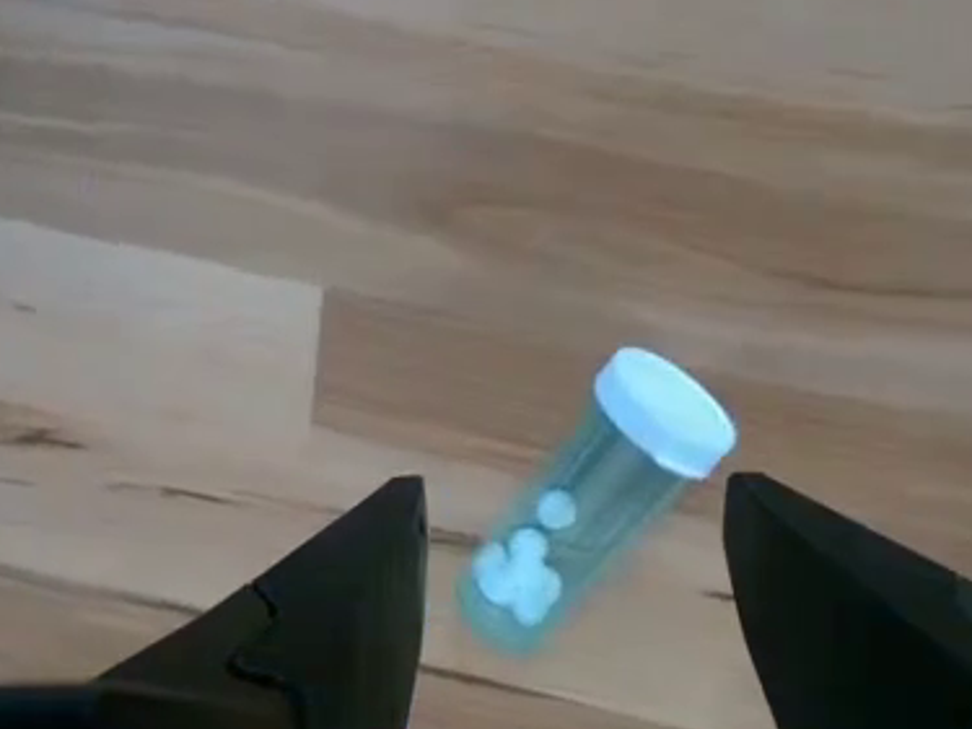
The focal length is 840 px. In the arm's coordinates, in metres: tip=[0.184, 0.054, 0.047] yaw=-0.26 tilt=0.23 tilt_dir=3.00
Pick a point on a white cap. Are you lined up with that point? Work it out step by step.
White cap: pixel (657, 403)
Spot straight below the gripper: (630, 370)
Error right in the picture ≈ 0.005 m
Error up in the picture ≈ -0.005 m
Picture right, in the arm's axes = (cos(yaw), sin(yaw)) = (cos(-0.26), sin(-0.26)) = (0.966, -0.257)
Picture up, in the arm's axes = (-sin(yaw), cos(yaw)) = (0.257, 0.966)
Move = error right × picture right + error up × picture up = 0.005 × (0.966, -0.257) + (-0.005) × (0.257, 0.966) = (0.004, -0.006) m
New position = tip + move = (0.184, 0.054) + (0.004, -0.006) = (0.188, 0.048) m
Length of the move = √(0.004² + (-0.006)²) = 0.007 m
Lined up (within 0.02 m)? 0.007 < 0.02, so yes
